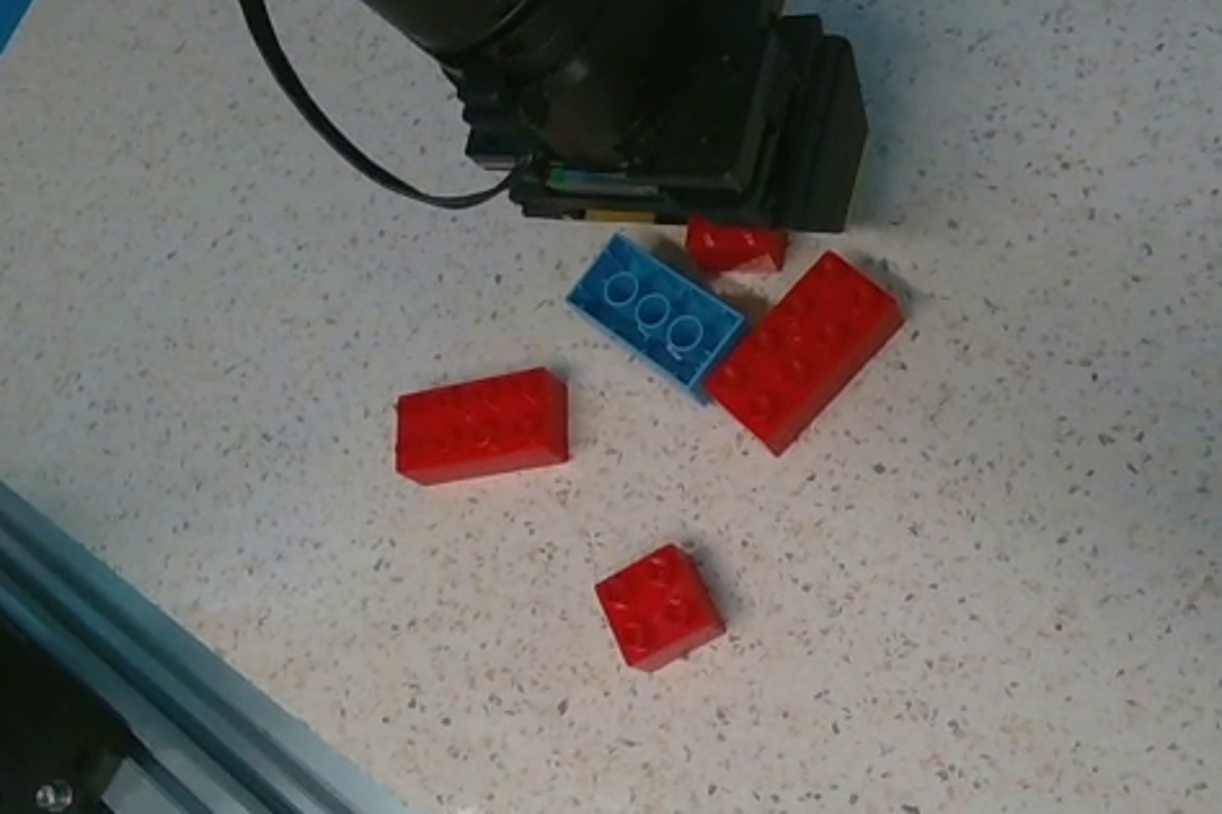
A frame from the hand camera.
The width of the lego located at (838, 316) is 0.035 meters.
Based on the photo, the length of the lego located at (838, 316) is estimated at 0.063 meters.
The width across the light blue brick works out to 0.031 meters.
